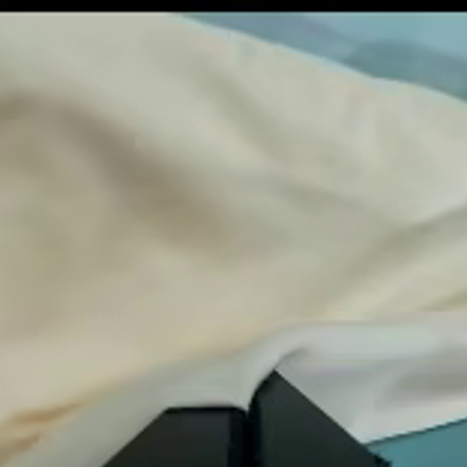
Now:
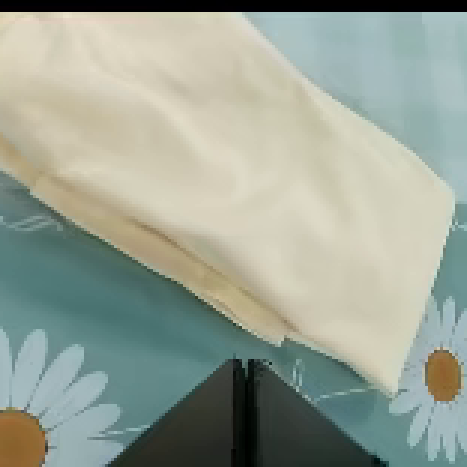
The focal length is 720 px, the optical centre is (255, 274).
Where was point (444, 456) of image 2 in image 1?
out of view
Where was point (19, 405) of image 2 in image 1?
out of view
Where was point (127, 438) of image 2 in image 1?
out of view
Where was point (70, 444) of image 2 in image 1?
out of view
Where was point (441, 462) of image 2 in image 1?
out of view
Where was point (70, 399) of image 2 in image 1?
out of view
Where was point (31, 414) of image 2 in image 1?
out of view
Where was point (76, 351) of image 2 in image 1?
out of view
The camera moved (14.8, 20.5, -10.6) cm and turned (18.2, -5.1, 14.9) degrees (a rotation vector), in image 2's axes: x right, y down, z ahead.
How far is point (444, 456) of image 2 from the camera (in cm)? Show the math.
In image 1: out of view, so can't triangulate
Depth ≈ 50.8 cm
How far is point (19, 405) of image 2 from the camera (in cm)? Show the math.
In image 1: out of view, so can't triangulate
Depth ≈ 35.0 cm
